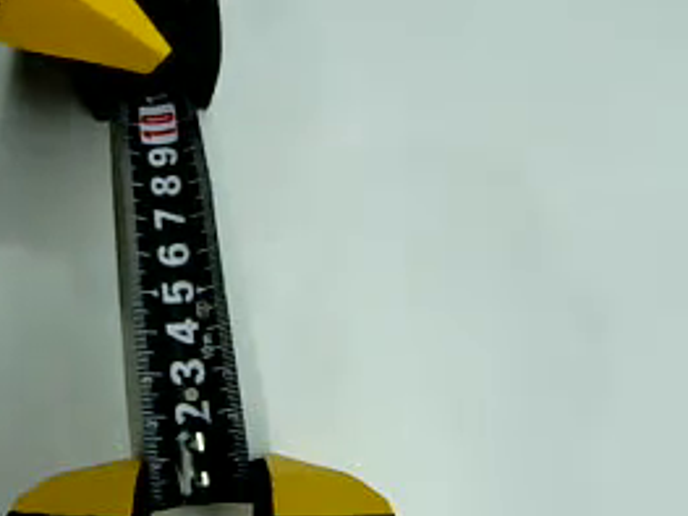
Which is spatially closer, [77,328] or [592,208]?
[77,328]

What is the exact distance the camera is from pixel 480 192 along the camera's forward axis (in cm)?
17.4

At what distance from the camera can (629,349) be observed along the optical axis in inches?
6.64

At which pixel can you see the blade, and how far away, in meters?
(176,278), 0.119 meters

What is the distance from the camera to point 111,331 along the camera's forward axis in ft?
0.442

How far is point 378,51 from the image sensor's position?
0.602 feet

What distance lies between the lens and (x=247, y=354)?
5.56 inches

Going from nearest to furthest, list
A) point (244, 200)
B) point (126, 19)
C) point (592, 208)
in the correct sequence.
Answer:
point (126, 19)
point (244, 200)
point (592, 208)

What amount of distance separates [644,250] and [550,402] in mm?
70

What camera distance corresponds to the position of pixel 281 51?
0.175 m

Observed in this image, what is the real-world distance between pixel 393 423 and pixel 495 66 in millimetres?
130

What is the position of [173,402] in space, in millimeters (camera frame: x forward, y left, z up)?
(112, 35, -31)

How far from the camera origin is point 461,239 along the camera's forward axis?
0.166m

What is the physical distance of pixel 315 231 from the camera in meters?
0.156

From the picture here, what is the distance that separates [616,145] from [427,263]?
0.100 metres

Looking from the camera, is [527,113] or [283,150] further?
[527,113]

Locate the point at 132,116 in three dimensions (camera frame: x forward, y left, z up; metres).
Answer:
(0.138, 0.057, 0.038)

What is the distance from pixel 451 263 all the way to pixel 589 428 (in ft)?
0.230
